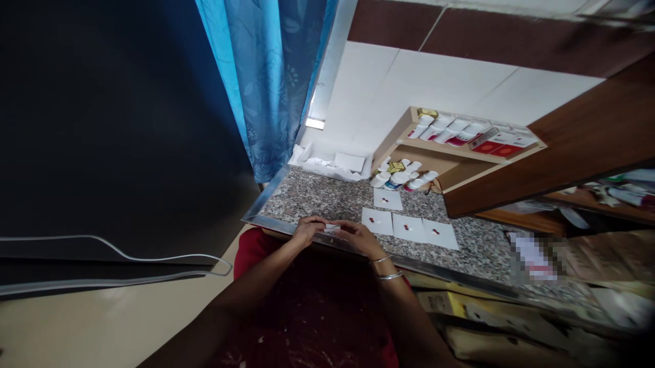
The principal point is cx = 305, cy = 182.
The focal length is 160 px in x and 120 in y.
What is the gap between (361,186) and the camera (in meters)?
0.608

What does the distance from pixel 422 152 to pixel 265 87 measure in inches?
23.96

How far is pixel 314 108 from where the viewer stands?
63.1 cm

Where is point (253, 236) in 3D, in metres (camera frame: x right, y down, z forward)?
(-0.194, 0.271, 0.610)

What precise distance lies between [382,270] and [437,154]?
1.875 ft

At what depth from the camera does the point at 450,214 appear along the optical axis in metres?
0.543

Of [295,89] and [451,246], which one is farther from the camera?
[451,246]

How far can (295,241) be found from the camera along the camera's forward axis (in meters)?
0.364

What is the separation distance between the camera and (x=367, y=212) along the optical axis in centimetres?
52.5

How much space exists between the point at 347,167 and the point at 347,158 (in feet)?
0.155

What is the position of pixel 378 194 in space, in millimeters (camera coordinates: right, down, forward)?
(266, 59, 584)

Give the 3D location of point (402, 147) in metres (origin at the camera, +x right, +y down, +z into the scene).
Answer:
(0.367, -0.173, 0.608)

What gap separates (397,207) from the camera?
1.828 feet

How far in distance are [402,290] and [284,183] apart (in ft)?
1.528

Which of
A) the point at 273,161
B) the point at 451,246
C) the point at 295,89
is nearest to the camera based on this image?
the point at 295,89

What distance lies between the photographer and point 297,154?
0.651 metres

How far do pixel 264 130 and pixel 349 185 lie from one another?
1.331ft

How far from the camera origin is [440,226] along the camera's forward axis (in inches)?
20.32

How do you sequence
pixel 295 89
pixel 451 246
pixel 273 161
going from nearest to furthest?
1. pixel 295 89
2. pixel 451 246
3. pixel 273 161

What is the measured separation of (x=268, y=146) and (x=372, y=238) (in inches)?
22.07

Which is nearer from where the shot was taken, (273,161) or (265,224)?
(265,224)

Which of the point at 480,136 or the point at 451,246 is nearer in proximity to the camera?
the point at 480,136

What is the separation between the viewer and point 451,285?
0.649 metres
